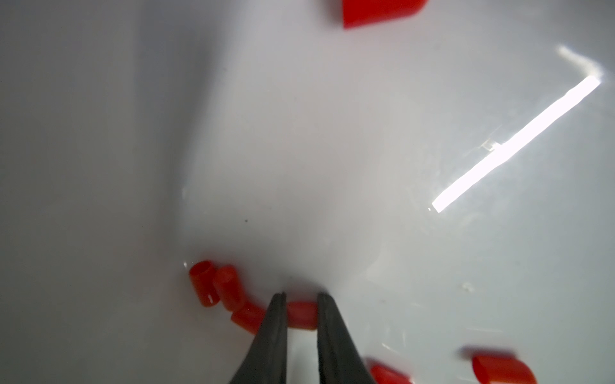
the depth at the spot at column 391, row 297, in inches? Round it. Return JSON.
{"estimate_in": 3}
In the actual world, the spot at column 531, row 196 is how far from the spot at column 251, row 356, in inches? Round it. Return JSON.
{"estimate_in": 4}
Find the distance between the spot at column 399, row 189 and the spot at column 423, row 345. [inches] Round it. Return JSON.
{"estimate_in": 3}
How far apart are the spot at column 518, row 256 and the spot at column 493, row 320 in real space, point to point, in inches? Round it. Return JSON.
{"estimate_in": 1}
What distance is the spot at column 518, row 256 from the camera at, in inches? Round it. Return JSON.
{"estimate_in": 3}
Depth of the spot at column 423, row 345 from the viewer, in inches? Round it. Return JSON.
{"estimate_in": 4}
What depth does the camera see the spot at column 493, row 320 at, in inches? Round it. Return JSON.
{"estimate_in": 3}
